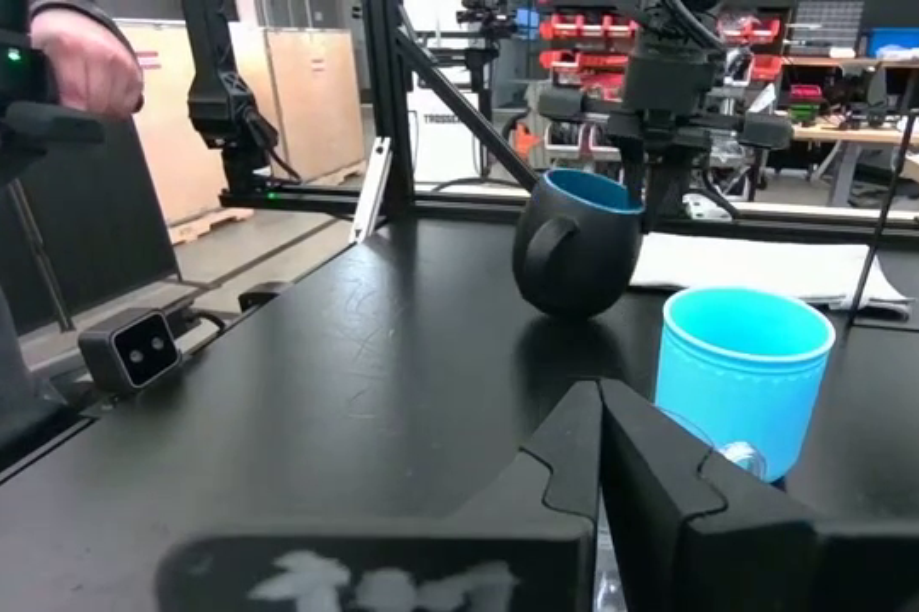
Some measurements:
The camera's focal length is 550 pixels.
(1) Which way would a fan aimed from the navy mug at the light-blue cup push the air, right or left as seen by the camera?
Solution: right
(2) Relative to the light-blue cup, does the gripper go away from or toward it when sliding slightly left in the camera's view?
Solution: away from
